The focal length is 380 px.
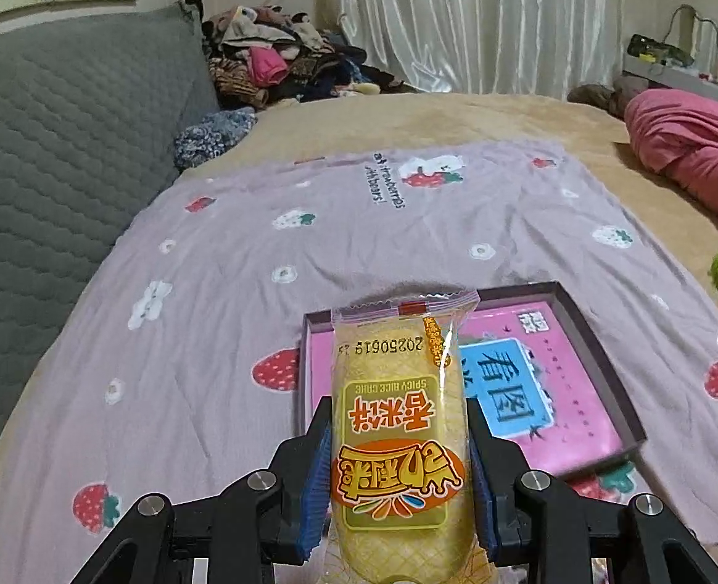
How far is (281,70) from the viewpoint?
1422 mm

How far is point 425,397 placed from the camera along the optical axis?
99mm

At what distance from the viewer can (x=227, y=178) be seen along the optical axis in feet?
2.702

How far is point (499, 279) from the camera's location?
45.8 cm

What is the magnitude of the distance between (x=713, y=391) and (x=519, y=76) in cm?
260.3

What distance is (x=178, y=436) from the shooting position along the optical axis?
340mm

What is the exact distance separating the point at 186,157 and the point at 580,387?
3.755 feet

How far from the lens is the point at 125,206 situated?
0.787 metres

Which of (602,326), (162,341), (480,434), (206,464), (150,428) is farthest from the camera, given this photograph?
(162,341)

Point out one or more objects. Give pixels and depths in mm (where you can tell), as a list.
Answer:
- yellow rice cake packet (398, 442): 93 mm
- shallow box lid (601, 355): 332 mm
- lilac strawberry blanket (409, 220): 585 mm
- grey quilted headboard (27, 146)

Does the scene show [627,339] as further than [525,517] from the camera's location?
Yes

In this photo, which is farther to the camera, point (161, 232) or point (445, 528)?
point (161, 232)

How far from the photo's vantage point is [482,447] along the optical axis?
0.088 m

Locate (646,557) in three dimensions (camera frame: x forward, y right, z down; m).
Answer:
(0.041, 0.050, 0.048)

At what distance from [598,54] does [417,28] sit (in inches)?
58.02

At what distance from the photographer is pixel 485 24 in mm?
1947

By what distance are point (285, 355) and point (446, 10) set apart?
7.884ft

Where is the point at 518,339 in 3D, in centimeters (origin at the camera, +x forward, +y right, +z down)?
(39.2, 17.5, 5.2)
